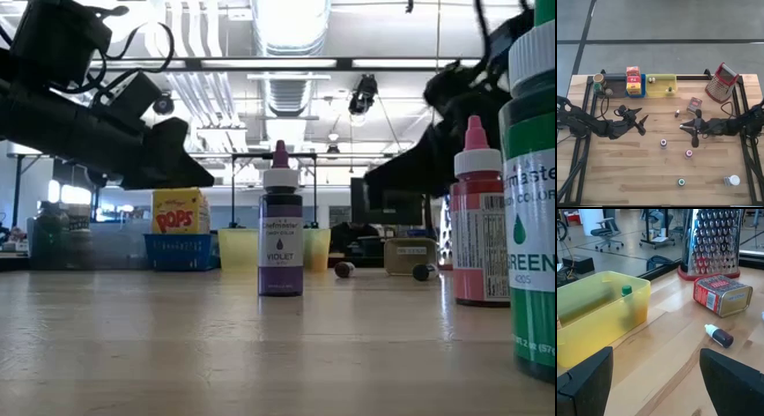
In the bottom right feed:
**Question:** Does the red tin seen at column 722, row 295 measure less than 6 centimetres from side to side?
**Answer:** No.

